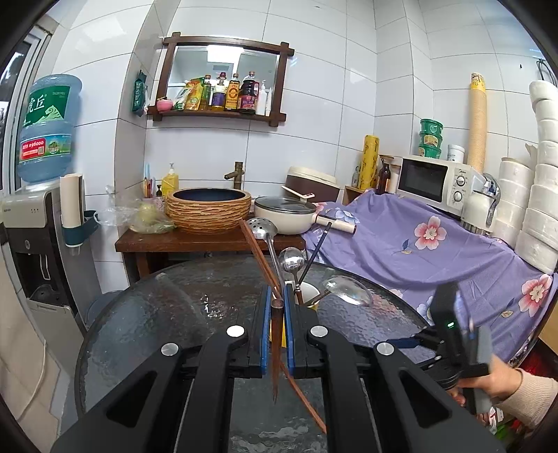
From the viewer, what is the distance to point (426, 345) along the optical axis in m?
0.213

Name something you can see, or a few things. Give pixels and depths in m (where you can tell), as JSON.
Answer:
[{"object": "slotted ladle", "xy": [261, 227], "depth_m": 0.381}, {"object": "basin", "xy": [209, 208], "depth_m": 0.761}, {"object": "cream pan", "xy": [285, 213], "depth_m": 0.847}, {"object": "water dispenser", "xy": [28, 222]}, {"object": "microwave", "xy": [432, 181], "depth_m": 0.840}, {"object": "dark brown chopstick", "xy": [276, 342]}]

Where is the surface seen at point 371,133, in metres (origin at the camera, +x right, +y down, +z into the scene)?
(0.678, -0.734, 1.330)

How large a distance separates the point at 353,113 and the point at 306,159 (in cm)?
49.8

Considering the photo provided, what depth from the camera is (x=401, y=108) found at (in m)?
1.039

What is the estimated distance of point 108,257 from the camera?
0.709 m

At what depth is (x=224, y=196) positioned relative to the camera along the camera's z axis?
1.056 m

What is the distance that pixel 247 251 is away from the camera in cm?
82.9

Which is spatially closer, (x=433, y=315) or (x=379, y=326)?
(x=433, y=315)

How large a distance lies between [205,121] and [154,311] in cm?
100.5

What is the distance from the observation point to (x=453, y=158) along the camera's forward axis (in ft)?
2.781

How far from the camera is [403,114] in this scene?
1035 mm

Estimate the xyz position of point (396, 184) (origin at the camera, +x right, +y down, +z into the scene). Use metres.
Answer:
(0.679, -0.289, 1.085)

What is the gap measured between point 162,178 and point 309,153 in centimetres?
88.3

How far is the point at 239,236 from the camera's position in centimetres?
86.0

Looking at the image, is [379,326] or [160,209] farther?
[160,209]

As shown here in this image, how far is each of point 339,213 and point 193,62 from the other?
3.802ft

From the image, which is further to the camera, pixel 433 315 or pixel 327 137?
pixel 327 137
